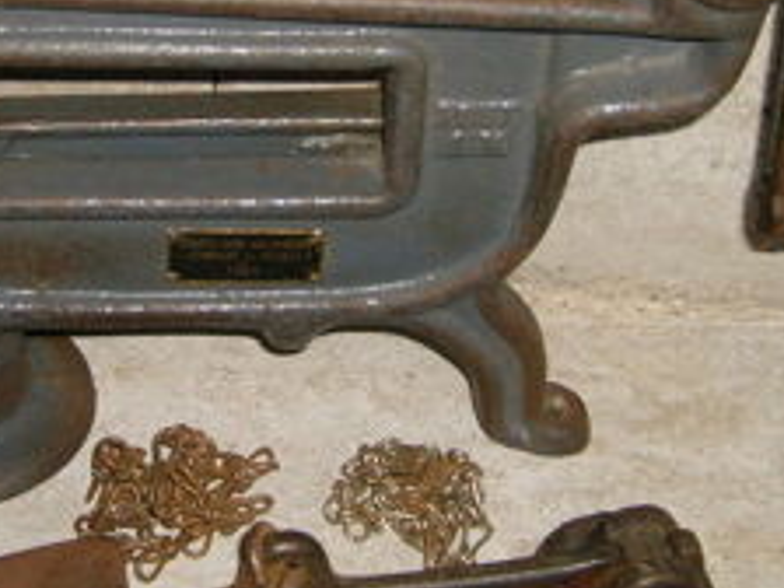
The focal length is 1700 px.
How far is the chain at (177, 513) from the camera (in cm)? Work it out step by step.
Edges: (85, 503), (273, 503)
True span ≈ 7.2 cm
Apparent span = 273 − 85 = 188 px
Distance from the camera = focal length × true span / apparent span = 1700 × 7.2 / 188 = 65.1 cm
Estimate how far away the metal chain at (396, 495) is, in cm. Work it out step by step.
Edges: (323, 503), (486, 503)
True span ≈ 6.3 cm
Apparent span = 486 − 323 = 163 px
Distance from the camera = focal length × true span / apparent span = 1700 × 6.3 / 163 = 65.7 cm
